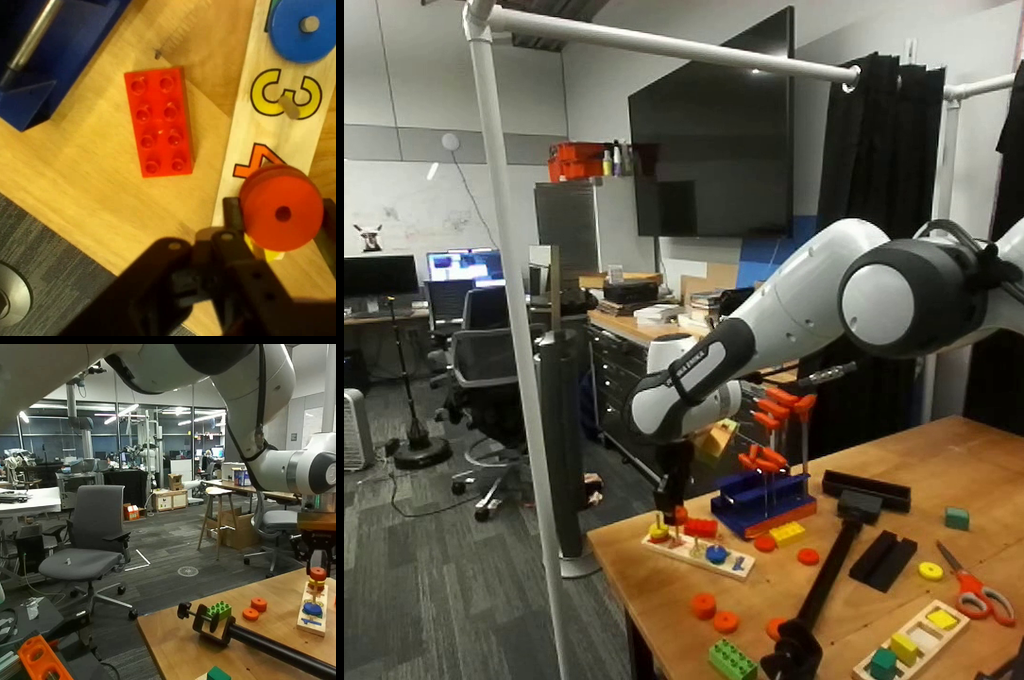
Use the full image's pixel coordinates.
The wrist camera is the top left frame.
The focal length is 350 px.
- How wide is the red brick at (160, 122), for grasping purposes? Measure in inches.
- Something like 1.3 inches.
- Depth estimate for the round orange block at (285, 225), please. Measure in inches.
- About 6.5 inches.
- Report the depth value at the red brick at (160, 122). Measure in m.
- Roughly 0.203 metres from the viewpoint.
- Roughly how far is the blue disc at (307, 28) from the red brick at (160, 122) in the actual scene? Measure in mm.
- 92 millimetres or so.
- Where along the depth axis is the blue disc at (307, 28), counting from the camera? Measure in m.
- About 0.169 metres from the camera.
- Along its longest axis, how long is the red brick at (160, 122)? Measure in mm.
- close to 63 millimetres
